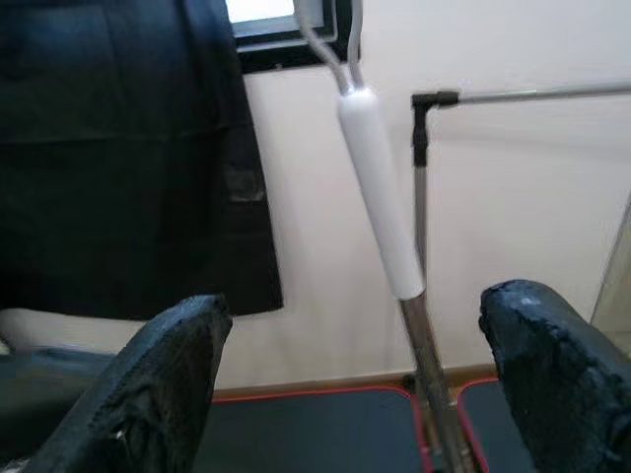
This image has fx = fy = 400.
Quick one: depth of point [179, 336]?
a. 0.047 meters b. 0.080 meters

b. 0.080 meters

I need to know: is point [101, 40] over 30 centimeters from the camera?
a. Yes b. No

a. Yes

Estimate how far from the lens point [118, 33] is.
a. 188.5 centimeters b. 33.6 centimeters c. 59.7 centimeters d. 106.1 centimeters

c. 59.7 centimeters

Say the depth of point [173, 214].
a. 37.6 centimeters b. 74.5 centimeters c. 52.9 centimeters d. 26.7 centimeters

b. 74.5 centimeters

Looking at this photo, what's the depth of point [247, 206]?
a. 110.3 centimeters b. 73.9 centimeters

b. 73.9 centimeters

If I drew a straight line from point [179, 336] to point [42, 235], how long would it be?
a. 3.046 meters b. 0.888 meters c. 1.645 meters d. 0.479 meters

b. 0.888 meters

